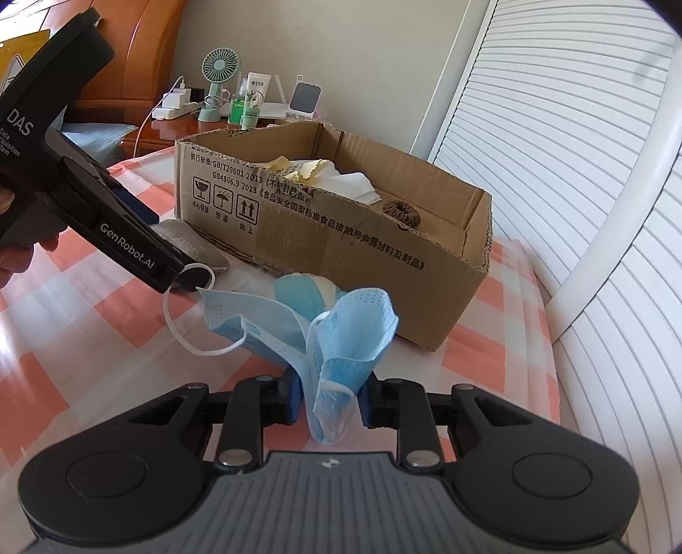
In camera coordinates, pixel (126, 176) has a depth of 11.8 inches.
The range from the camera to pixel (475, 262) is 8.6 inches.
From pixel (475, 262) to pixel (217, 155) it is 8.1 inches.
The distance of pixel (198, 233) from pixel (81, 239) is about 4.5 inches.
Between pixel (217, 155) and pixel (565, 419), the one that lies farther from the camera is pixel (565, 419).
